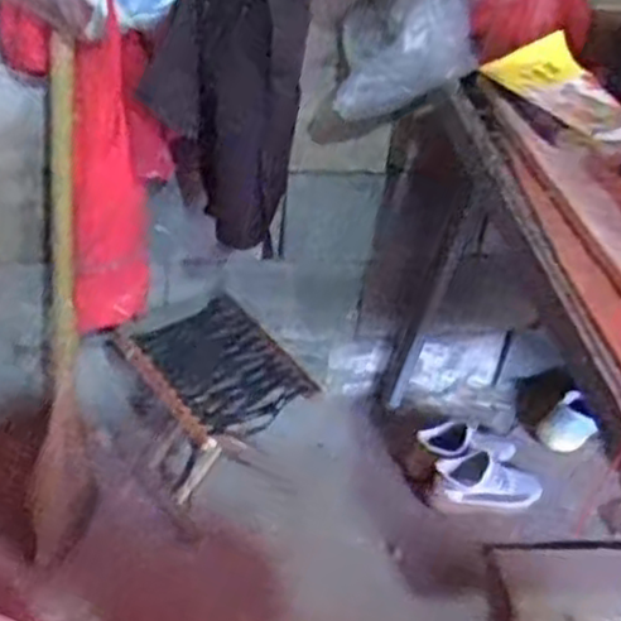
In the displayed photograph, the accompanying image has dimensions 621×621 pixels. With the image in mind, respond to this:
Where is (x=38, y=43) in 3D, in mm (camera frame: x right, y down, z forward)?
(-414, -400, 1467)

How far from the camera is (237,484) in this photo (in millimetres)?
1654

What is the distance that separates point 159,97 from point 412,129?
43.2 cm

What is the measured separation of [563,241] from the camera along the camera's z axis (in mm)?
1085

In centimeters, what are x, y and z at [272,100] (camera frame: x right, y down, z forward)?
(-6.2, -32.7, 152.5)

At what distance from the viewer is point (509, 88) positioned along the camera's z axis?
1343 mm

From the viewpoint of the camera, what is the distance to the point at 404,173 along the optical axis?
170.2 centimetres

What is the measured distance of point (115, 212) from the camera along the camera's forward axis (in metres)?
1.56

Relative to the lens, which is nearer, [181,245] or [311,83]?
[311,83]

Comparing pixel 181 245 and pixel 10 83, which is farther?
pixel 181 245

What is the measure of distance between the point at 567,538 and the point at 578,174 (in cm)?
81.9

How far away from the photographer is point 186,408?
61.98 inches

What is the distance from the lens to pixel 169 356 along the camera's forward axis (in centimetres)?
166.0

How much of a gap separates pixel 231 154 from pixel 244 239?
0.644 ft

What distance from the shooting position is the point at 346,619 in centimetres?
148.8

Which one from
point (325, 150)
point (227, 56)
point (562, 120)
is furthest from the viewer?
point (325, 150)

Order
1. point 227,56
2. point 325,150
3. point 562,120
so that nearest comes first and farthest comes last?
point 562,120 < point 227,56 < point 325,150

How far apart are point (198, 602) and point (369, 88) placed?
877 mm

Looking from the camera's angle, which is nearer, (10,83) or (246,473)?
(10,83)

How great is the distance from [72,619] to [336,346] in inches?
30.97

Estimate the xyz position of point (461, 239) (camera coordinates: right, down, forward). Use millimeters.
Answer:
(284, -130, 1797)

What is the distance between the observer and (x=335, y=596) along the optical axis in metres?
1.51

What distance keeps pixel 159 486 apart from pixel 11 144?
26.29 inches
